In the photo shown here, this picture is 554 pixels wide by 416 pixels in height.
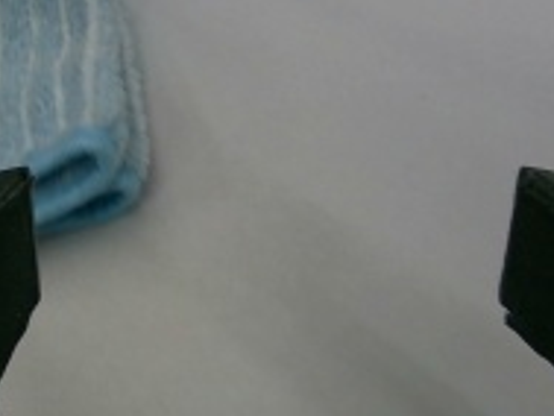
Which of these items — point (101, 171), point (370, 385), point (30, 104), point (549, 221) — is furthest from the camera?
point (30, 104)

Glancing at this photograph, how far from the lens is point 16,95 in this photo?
0.671 ft

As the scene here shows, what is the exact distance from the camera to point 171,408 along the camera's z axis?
0.162m

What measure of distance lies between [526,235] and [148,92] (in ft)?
0.523

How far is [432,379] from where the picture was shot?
0.514 ft

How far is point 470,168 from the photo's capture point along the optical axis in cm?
18.7

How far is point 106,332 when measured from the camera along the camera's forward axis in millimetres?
175

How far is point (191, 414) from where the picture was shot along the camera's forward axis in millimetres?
160

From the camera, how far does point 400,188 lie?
187 millimetres

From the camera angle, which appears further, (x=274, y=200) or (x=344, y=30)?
(x=344, y=30)

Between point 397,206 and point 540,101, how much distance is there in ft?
0.184

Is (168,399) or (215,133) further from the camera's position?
(215,133)

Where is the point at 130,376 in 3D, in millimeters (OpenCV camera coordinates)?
(-39, 44, 167)

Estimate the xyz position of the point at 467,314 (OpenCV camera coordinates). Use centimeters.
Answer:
(4.6, 2.6, 16.4)

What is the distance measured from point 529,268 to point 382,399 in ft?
0.231

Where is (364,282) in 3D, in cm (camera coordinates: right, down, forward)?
(2.3, 1.9, 17.3)

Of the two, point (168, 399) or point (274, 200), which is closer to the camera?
point (168, 399)

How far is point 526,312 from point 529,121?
0.357ft

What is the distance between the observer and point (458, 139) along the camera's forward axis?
0.633 feet

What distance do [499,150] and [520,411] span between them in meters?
0.073

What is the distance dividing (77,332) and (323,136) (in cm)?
9.4

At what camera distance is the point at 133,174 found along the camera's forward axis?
0.192 metres

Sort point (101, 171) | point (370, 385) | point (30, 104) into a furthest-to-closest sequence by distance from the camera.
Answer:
point (30, 104) → point (101, 171) → point (370, 385)
